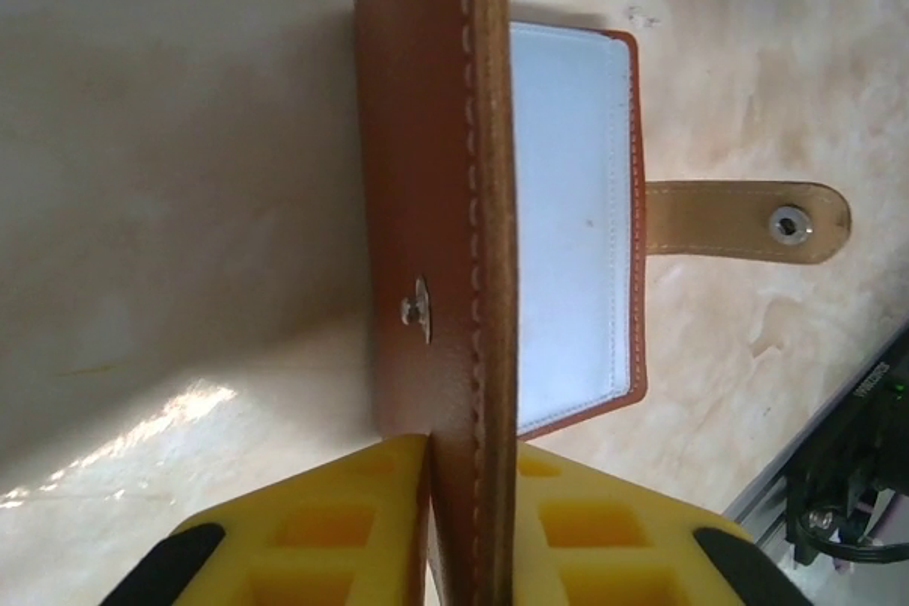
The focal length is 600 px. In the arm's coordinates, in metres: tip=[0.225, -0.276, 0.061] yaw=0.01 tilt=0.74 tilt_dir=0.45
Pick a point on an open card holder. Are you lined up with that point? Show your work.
Open card holder: pixel (431, 109)
Spot straight below the gripper: (319, 377)
Gap right in the picture ≈ -0.010 m (as if seen from straight overhead; perspective puts the point's pixel right of the landing spot)
Gap up in the picture ≈ 0.054 m
Picture right, in the arm's axes = (cos(yaw), sin(yaw)) = (cos(0.01), sin(0.01)) = (1.000, 0.010)
Picture up, in the arm's axes = (-sin(yaw), cos(yaw)) = (-0.010, 1.000)
Move = gap right * picture right + gap up * picture up = -0.010 * (1.000, 0.010) + 0.054 * (-0.010, 1.000) = (-0.011, 0.054) m
New position = tip + move = (0.225, -0.276) + (-0.011, 0.054) = (0.214, -0.222) m
Length of the move = sqrt((-0.011)^2 + 0.054^2) = 0.055 m
Lined up (within 0.02 m)? 0.055 >= 0.02, so no
